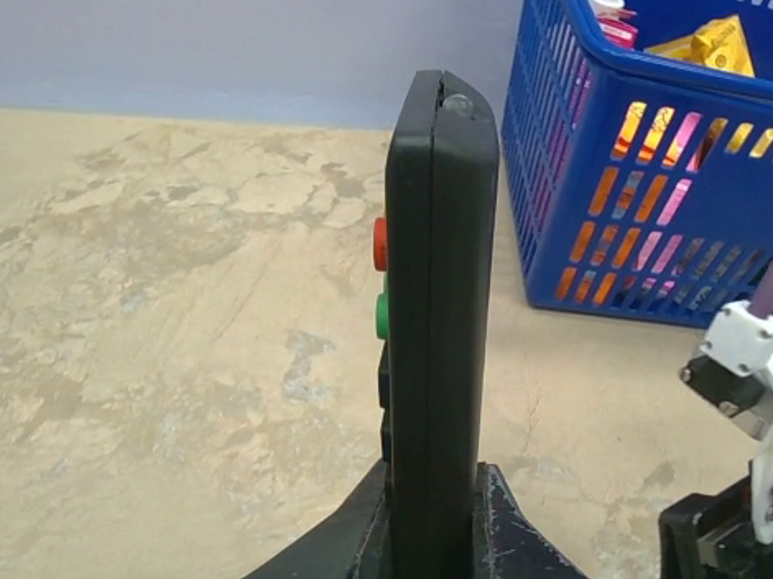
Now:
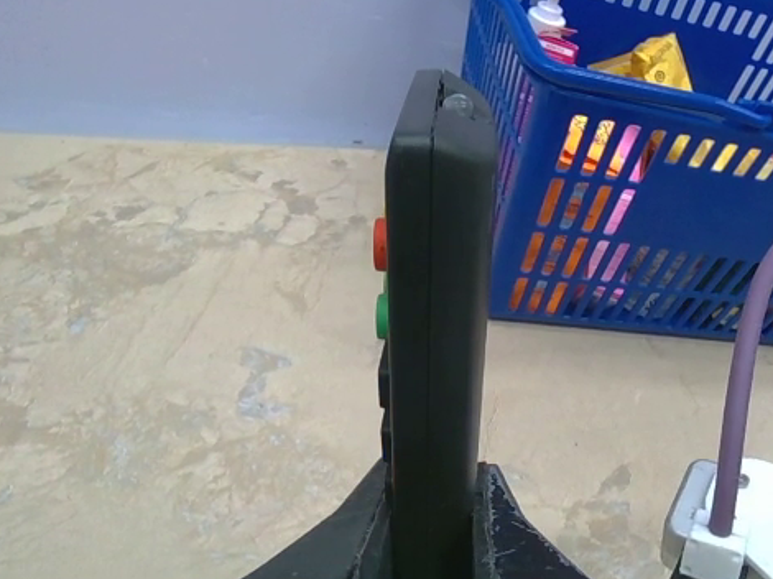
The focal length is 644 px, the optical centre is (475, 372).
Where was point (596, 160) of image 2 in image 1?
[652, 148]
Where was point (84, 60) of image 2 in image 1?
[142, 40]
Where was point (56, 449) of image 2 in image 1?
[108, 425]
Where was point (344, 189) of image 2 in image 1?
hidden
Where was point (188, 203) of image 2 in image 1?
[238, 184]
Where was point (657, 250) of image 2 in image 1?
[711, 243]
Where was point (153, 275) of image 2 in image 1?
[204, 255]
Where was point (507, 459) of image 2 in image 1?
[548, 452]
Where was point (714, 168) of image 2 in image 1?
out of view
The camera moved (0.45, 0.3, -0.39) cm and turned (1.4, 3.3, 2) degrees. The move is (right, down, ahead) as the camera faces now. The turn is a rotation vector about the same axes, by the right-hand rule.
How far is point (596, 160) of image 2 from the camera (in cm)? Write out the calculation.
In image 1: (652, 148)
Lens distortion: small
With the camera's turn undone = (652, 148) rotated by (-1.4, -3.3, -2) degrees = (604, 163)
Parallax in x = 604 − 596 = 8 px, too small to triangulate
Depth ≈ 39.7 cm
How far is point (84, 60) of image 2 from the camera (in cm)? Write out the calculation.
In image 1: (142, 40)
Lens distortion: small
With the camera's turn undone = (142, 40) rotated by (-1.4, -3.3, -2) degrees = (86, 62)
Parallax in x = 86 − 84 = 2 px, too small to triangulate
Depth ≈ 49.8 cm
